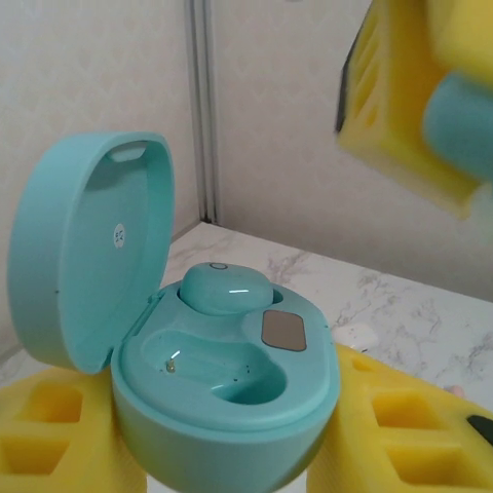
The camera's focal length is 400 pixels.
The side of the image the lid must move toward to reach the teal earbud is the right.
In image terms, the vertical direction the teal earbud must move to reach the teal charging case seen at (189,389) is down.
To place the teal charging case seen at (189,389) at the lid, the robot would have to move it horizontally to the left in the image.
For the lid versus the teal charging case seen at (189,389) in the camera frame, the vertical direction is up.
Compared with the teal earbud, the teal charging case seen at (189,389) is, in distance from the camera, closer.
